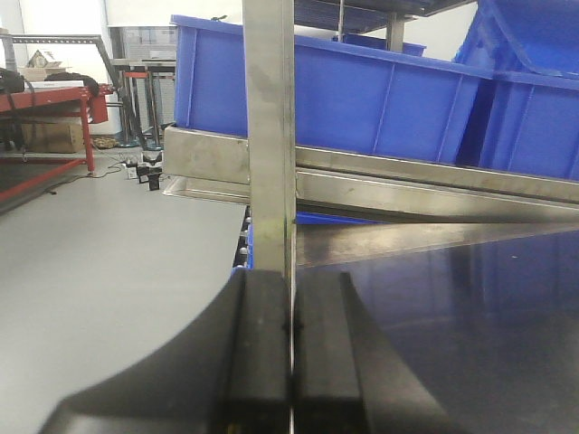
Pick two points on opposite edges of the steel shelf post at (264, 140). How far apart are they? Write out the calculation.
Actual span ≈ 6.0 cm
Opposite edges: (249, 141), (294, 140)
Span in the image = √((294 - 249)² + (141 - 140)²) = 45 px
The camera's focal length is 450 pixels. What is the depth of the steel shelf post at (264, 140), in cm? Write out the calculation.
Distance = focal length × actual span / span in the image = 450 × 6.0 / 45 = 60.0 cm
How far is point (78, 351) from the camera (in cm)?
139.4
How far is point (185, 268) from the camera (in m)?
1.97
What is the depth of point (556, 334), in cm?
35.9
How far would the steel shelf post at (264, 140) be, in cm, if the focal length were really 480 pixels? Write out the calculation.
Distance = focal length × actual span / span in the image = 480 × 6.0 / 45 = 64.0 cm
